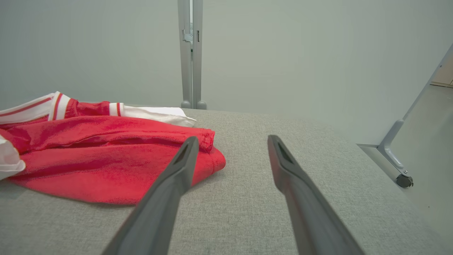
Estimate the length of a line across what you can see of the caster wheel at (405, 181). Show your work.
Real span: about 7.3 cm
Opposite edges: (396, 179), (413, 183)
Apparent span = sqrt((413 - 396)^2 + (183 - 179)^2) = 17 px
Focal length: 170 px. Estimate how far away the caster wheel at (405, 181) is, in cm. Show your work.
Distance from the camera = focal length * real span / apparent span = 170 * 7.3 / 17 = 73.0 cm
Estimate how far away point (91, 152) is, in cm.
20.1
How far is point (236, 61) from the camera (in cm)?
66.2
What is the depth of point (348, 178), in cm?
27.4
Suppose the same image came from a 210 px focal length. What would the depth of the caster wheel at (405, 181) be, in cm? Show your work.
Distance from the camera = focal length * real span / apparent span = 210 * 7.3 / 17 = 90.2 cm
